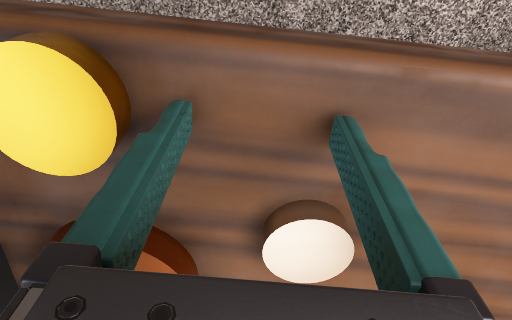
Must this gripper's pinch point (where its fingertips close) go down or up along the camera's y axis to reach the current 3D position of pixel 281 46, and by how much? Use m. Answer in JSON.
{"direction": "up", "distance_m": 0.036}

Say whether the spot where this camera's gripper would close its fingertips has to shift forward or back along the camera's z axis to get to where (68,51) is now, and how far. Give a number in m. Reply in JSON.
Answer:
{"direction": "back", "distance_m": 0.026}

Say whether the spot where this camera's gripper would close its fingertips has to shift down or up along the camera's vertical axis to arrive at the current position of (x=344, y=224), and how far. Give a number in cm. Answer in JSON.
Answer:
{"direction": "down", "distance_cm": 5.8}

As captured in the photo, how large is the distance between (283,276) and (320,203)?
5.5 centimetres

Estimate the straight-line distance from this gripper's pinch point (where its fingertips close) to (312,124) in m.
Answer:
0.03

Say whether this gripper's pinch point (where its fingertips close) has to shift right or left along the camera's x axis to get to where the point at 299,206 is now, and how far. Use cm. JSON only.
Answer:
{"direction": "right", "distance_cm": 2.3}

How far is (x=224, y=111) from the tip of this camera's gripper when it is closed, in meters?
0.02

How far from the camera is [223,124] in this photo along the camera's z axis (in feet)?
0.57

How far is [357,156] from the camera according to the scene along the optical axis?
0.13 metres

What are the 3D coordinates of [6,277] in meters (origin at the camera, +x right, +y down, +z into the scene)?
(-0.182, 0.086, 0.236)

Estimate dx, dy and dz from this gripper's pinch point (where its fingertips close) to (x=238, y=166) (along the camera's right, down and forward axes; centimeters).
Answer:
(-1.3, 2.3, 2.1)

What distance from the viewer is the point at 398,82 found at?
160mm

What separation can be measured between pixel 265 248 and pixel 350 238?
0.167 ft

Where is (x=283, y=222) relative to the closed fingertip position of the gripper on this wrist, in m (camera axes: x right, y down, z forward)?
(0.013, 0.055, 0.023)

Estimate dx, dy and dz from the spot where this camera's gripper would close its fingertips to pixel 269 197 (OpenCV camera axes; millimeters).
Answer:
(5, 42, 33)

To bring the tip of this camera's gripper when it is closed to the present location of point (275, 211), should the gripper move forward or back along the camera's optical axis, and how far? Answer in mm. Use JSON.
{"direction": "forward", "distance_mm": 36}

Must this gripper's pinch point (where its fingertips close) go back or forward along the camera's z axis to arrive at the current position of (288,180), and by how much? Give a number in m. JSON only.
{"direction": "forward", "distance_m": 0.026}

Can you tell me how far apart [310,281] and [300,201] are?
0.06m

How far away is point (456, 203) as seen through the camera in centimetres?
19.9

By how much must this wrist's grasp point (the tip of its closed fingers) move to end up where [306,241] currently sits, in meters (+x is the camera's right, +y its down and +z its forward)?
(0.027, 0.068, 0.027)
